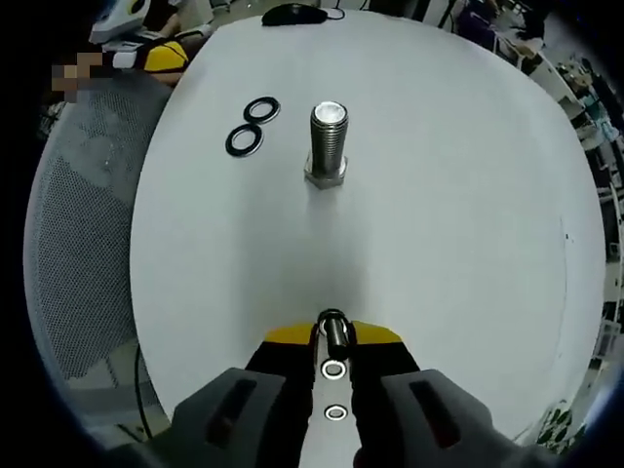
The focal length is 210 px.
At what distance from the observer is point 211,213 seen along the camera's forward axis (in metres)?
0.146

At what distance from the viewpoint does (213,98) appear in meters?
0.170

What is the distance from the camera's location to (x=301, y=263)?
14.1cm

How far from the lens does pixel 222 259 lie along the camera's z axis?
0.140m

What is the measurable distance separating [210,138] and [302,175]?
0.337ft

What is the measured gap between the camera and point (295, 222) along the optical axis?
0.146 meters

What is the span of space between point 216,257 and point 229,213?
0.118 ft

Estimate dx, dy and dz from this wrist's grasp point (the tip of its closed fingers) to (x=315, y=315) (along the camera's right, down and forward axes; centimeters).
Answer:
(-1.7, 0.2, 0.7)

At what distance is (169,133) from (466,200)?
0.316 meters

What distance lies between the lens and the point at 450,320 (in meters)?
0.134

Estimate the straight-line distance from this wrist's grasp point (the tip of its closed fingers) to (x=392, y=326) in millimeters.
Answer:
41

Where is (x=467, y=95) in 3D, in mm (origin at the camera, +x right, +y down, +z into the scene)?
(195, -188, 180)

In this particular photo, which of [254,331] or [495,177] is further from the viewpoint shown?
[495,177]

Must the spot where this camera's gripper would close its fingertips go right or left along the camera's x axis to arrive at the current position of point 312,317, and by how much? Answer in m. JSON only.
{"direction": "left", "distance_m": 0.019}

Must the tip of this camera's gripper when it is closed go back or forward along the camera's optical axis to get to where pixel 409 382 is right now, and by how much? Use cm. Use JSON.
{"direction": "back", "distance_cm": 7.8}

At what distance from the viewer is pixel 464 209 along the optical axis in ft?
0.492

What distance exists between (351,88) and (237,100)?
11.9cm

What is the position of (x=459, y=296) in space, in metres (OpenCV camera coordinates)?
(0.112, 0.053, 0.137)

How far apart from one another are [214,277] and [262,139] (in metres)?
0.119

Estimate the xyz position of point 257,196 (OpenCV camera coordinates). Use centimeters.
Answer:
(-5.0, -2.7, 14.9)

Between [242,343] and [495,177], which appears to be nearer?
[242,343]

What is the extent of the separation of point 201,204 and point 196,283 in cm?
6.5

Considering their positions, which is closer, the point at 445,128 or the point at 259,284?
the point at 259,284

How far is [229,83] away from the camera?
0.571 feet

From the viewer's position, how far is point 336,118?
8.6cm
